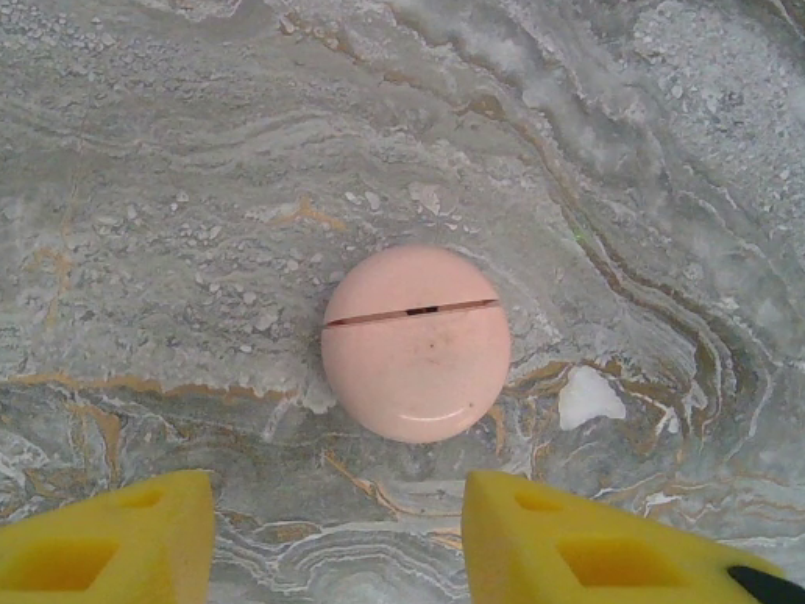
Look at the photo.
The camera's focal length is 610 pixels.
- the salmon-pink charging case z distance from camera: 15.0 centimetres.
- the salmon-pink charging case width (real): 4.8 centimetres.
